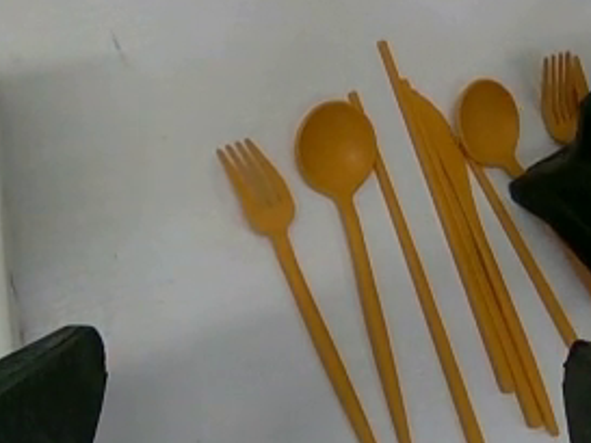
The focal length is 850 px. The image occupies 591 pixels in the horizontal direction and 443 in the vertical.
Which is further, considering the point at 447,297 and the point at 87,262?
the point at 447,297

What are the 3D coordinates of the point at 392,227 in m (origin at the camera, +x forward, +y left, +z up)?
(0.417, -0.048, -0.003)

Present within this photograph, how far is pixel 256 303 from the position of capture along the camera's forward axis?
0.392 meters

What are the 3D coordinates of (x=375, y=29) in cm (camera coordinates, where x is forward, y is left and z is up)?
(43.5, -4.1, 9.8)

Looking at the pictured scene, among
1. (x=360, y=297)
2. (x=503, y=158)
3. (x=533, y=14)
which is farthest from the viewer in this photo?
(x=533, y=14)

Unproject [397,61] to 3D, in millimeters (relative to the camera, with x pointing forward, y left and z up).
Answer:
(435, -52, 81)

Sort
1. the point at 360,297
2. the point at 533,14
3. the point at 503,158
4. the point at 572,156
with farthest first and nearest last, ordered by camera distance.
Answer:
1. the point at 533,14
2. the point at 503,158
3. the point at 360,297
4. the point at 572,156

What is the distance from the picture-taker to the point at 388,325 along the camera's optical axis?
0.407 m

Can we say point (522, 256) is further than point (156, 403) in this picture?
Yes

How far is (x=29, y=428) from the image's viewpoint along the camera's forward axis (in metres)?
0.121

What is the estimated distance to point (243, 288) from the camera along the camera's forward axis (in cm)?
39.2

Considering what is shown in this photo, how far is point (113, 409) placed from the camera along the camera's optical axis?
367mm

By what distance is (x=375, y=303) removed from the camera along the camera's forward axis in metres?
0.403

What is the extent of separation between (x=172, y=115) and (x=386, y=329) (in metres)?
0.141

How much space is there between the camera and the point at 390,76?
43.1 cm

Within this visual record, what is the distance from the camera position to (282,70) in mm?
417

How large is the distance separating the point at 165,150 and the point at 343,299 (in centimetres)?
10.7

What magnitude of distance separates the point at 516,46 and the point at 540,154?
0.199 ft

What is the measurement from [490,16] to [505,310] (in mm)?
159

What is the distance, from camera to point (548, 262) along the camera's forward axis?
0.437 m

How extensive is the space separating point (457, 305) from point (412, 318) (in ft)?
0.084

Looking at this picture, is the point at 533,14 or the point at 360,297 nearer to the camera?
the point at 360,297

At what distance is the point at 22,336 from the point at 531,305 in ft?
0.802
